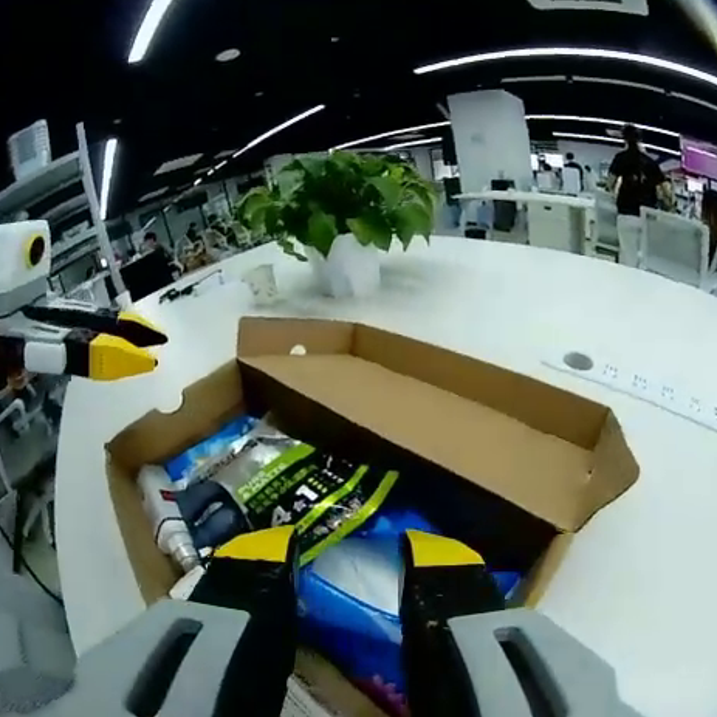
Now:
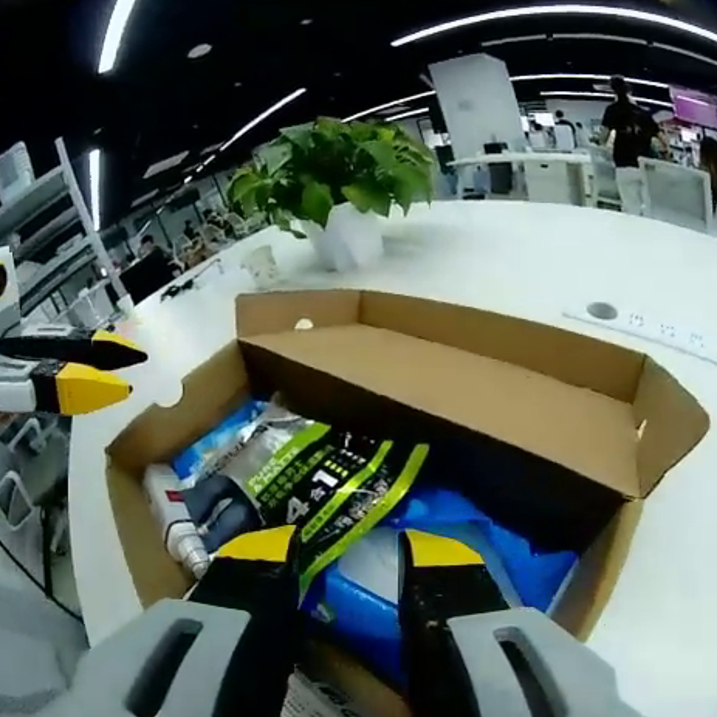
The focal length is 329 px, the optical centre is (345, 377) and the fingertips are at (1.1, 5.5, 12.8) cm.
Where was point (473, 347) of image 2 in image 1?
[452, 388]
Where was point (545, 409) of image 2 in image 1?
[505, 451]
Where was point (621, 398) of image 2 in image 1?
[583, 445]
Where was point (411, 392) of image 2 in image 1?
[389, 425]
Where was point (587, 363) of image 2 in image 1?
[554, 411]
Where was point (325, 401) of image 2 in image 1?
[312, 425]
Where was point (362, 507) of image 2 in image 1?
[338, 520]
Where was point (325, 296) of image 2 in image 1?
[321, 325]
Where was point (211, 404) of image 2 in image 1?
[207, 416]
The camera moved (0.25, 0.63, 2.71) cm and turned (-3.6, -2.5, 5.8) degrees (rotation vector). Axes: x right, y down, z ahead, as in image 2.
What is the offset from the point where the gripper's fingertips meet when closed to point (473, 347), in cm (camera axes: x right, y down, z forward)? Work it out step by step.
Match in image 1: (452, 388)
Lens distortion: small
Corrected for the turn = (452, 388) rotated by (3.6, 2.5, -5.8) degrees = (468, 356)
Parallax in y = 356 - 347 = 9 px, too small to triangulate
Estimated depth ≈ 27.1 cm
Right of the camera ≈ 11.1 cm
Down from the camera ≈ -2.6 cm
From the fingertips = (right, down, depth) - fingertips = (11.1, -2.6, 27.1) - (1.1, 5.5, 12.8) = (10.0, -8.1, 14.3) cm
Between the fingers? no
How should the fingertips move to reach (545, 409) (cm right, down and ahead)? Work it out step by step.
Match in image 1: (505, 451)
Lens distortion: too large to triangulate
Estimated depth ≈ 15.1 cm
Right of the camera ≈ 10.6 cm
Down from the camera ≈ 1.7 cm
From the fingertips = (right, down, depth) - fingertips = (10.6, 1.7, 15.1) - (1.1, 5.5, 12.8) = (9.5, -3.8, 2.3) cm
Between the fingers? no
